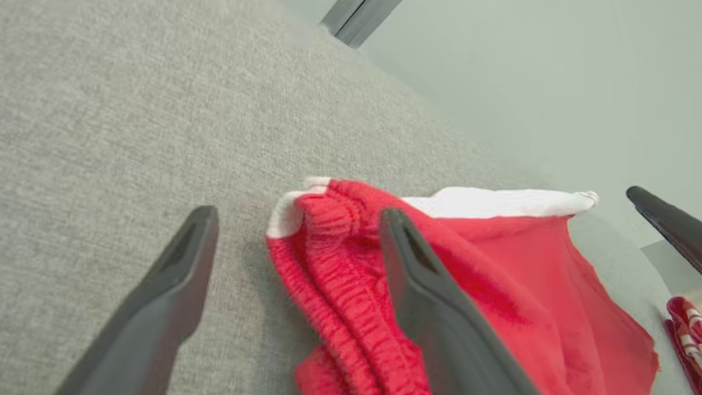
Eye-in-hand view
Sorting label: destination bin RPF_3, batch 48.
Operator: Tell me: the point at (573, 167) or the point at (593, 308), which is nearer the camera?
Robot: the point at (593, 308)
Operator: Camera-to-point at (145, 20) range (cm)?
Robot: Somewhere near 17.6 cm.
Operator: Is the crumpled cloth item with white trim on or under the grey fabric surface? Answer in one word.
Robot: On
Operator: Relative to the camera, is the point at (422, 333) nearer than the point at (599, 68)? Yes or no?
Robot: Yes.
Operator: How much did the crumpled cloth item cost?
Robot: Can't tell from the photo.
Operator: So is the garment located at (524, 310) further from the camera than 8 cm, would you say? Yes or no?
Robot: Yes.
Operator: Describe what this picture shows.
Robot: A gripper's two fingers are held over a crumpled red cloth item with white trim, which lies on a grey fabric surface.
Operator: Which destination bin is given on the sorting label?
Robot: RPF_3
